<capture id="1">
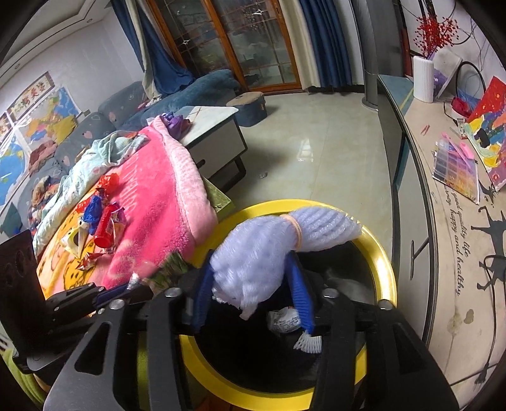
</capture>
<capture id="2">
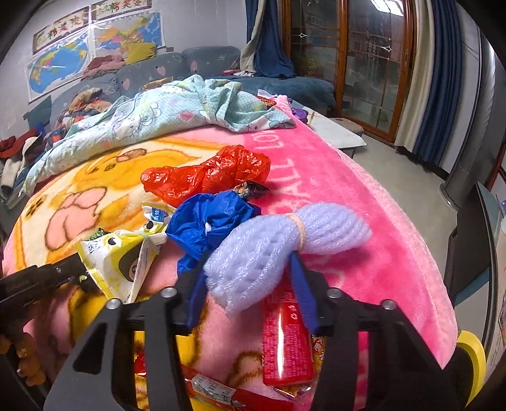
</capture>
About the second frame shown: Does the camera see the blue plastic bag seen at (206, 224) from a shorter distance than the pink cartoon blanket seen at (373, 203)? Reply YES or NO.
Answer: YES
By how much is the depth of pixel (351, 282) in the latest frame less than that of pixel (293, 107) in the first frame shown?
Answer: 1467 mm
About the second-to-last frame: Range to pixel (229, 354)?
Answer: About 228 mm
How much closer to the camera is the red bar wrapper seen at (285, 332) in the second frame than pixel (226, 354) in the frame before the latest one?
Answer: 129 mm
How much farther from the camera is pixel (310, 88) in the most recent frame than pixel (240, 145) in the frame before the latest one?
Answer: 511 mm
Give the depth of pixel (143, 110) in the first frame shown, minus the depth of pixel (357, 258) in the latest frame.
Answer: 1770 mm
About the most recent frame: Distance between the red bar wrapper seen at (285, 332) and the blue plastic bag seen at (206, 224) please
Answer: About 100 mm
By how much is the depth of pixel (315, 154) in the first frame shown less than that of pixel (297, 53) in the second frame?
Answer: 835 mm
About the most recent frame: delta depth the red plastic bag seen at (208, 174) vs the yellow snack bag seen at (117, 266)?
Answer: About 73 mm
